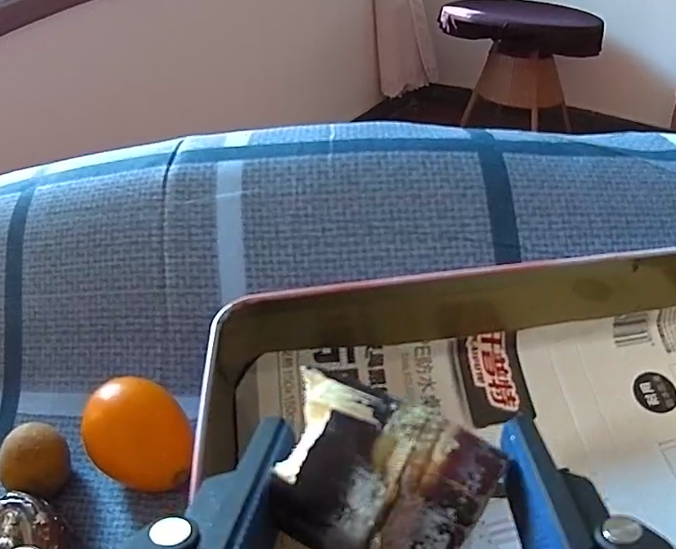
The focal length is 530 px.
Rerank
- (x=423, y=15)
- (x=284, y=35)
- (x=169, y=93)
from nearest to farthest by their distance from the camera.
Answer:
(x=169, y=93), (x=284, y=35), (x=423, y=15)

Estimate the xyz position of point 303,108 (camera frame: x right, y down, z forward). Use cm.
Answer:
(-13.2, -59.6, 183.1)

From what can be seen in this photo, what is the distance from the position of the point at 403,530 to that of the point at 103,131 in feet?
4.211

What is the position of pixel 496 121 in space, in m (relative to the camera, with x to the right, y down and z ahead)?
(0.590, -0.585, 1.866)

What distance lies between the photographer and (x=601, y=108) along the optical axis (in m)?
2.108

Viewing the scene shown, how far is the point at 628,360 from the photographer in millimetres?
176

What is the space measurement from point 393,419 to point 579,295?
4.33 inches

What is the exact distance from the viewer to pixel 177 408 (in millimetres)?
161

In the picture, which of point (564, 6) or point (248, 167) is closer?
point (248, 167)

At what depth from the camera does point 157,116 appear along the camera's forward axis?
1.293 m

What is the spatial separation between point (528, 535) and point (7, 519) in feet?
0.492

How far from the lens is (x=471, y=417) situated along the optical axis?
167mm

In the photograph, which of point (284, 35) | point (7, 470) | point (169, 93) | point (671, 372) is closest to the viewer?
point (7, 470)

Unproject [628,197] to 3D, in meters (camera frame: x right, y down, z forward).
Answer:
(0.120, -0.034, 0.193)

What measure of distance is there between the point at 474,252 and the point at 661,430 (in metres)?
0.097

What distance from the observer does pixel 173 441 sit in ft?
0.502

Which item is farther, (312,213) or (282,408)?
(312,213)

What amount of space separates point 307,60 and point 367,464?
6.091 feet

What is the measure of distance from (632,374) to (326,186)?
0.138 meters

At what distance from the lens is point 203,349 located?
0.195 m

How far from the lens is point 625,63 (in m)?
1.926

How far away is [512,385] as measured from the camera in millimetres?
174

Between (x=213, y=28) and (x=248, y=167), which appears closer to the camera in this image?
(x=248, y=167)
